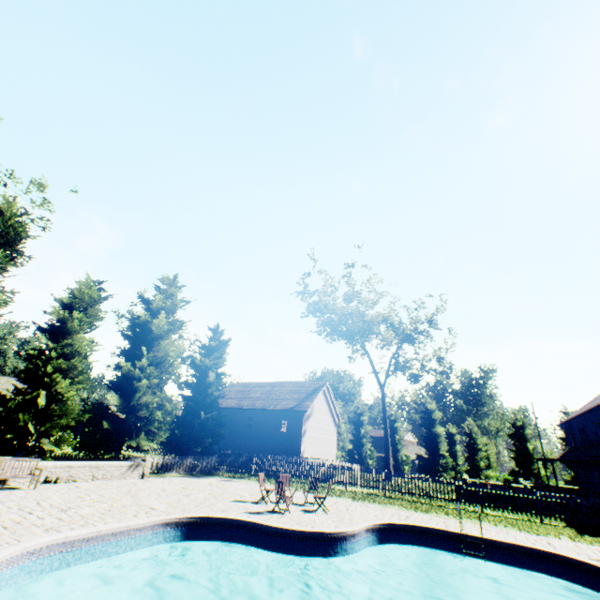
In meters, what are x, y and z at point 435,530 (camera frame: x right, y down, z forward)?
(5.26, 8.94, 11.66)

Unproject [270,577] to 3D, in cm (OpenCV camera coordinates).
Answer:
(-92, 860, 931)

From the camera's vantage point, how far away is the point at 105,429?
1788 centimetres

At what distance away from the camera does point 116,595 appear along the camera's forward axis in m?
8.13

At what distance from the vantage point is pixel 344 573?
968 centimetres

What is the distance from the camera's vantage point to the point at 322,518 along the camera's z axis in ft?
37.6

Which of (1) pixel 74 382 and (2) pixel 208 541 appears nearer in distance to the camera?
(2) pixel 208 541

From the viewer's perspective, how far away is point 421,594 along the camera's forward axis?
11000 millimetres

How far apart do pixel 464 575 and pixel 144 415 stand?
18.7m

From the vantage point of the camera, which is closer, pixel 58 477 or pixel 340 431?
pixel 58 477

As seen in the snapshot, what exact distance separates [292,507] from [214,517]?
13.2 ft

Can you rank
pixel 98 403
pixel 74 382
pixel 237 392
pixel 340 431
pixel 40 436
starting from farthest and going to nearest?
pixel 340 431 > pixel 237 392 > pixel 98 403 > pixel 74 382 > pixel 40 436

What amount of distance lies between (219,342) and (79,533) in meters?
20.9

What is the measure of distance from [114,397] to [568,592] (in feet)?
71.5

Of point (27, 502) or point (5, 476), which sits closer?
point (27, 502)

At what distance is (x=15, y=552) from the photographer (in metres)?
6.31

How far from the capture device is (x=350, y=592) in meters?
9.61

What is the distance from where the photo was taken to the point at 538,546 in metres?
10.5

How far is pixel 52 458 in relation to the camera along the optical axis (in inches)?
576

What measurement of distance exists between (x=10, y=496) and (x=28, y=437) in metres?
5.69

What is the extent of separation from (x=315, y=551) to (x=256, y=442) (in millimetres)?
28922

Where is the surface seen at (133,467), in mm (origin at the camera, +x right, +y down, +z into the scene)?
(-9014, 9064, 16250)

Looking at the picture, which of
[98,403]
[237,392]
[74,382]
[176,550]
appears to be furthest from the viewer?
[237,392]
